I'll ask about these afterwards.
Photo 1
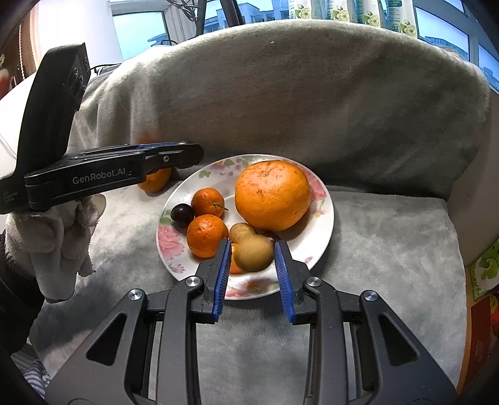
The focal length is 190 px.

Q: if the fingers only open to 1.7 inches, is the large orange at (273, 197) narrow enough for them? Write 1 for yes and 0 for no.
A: 0
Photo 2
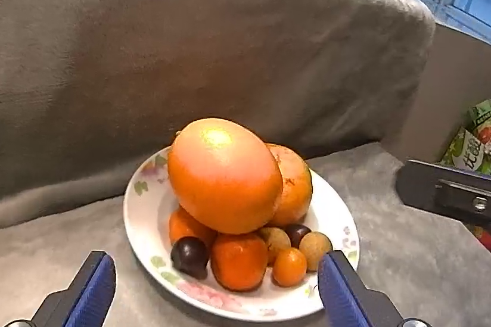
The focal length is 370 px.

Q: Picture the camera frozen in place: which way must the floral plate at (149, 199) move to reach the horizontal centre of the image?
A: right
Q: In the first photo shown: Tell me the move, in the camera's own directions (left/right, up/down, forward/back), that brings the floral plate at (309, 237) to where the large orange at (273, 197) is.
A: 1.3 inches left, 1.4 inches up, 0.3 inches back
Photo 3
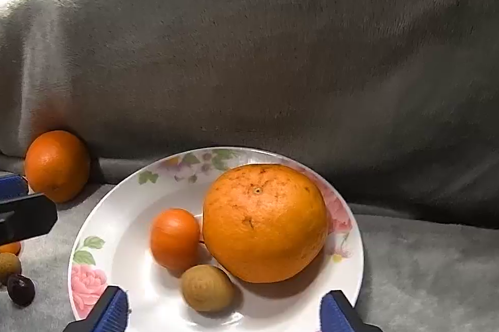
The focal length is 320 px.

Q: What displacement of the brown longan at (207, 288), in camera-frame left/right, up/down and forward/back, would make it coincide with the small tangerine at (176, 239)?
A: 0.8 inches left, 1.0 inches up, 0.8 inches forward
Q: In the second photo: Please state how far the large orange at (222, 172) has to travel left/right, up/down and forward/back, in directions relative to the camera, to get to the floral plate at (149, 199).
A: 2.1 inches left, 0.9 inches down, 2.5 inches forward
